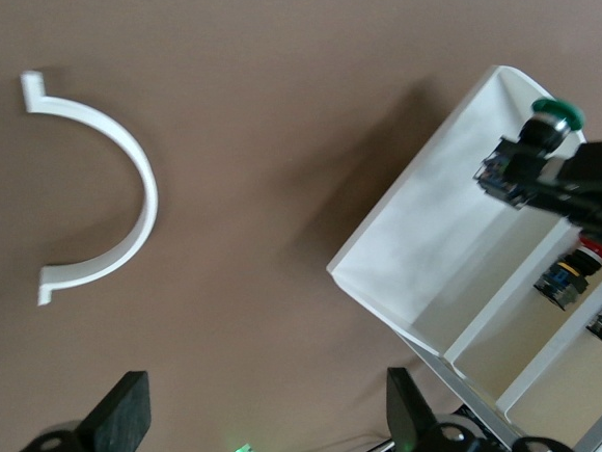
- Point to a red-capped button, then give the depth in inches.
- (583, 264), 16.4 inches
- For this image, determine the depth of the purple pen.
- The camera can't see the purple pen from here.
